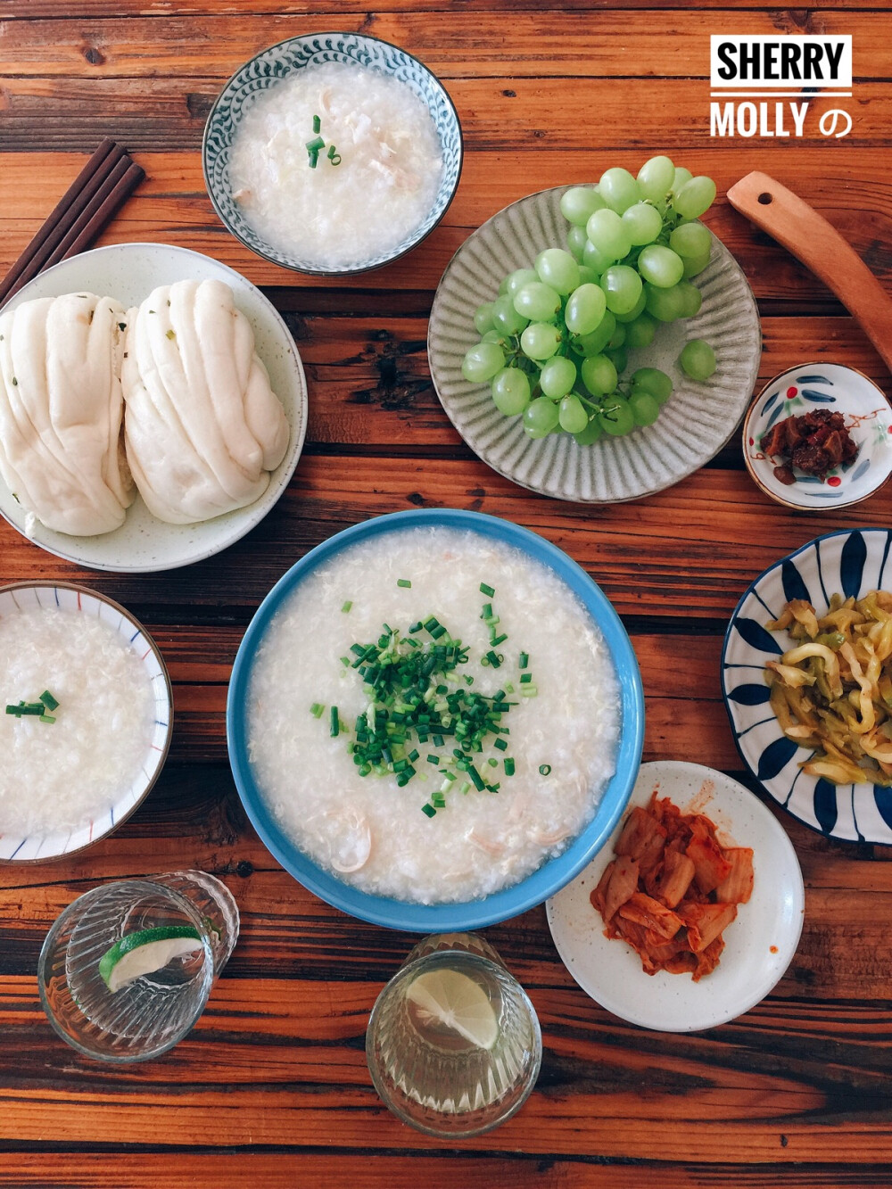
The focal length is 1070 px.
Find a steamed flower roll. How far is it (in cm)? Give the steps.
Pixel: (198, 404)
Edges: (184, 281), (212, 516)
Size in pixels = √((212 − 184)² + (516 − 281)²) = 237 px
Actual size ≈ 11.8 cm
Depth = focal length × actual size / size in pixels = 1070 × 11.8 / 237 = 53.3 cm
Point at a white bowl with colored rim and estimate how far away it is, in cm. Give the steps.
Pixel: (293, 65)
Edges: (202, 153), (457, 113)
Size in pixels = √((457 − 202)² + (153 − 113)²) = 258 px
Actual size ≈ 13.6 cm
Depth = focal length × actual size / size in pixels = 1070 × 13.6 / 258 = 56.4 cm
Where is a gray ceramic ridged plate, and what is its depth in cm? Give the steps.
Pixel: (610, 456)
Edges: (432, 313), (739, 420)
Size in pixels = √((739 − 432)² + (420 − 313)²) = 325 px
Actual size ≈ 17.5 cm
Depth = focal length × actual size / size in pixels = 1070 × 17.5 / 325 = 57.6 cm
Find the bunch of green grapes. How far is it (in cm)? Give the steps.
Pixel: (599, 307)
Edges: (524, 425), (685, 169)
Size in pixels = √((685 − 524)² + (425 − 169)²) = 302 px
Actual size ≈ 15.4 cm
Depth = focal length × actual size / size in pixels = 1070 × 15.4 / 302 = 54.6 cm
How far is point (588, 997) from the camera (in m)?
0.57
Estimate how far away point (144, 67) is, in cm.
61.3
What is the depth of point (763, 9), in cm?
61.3
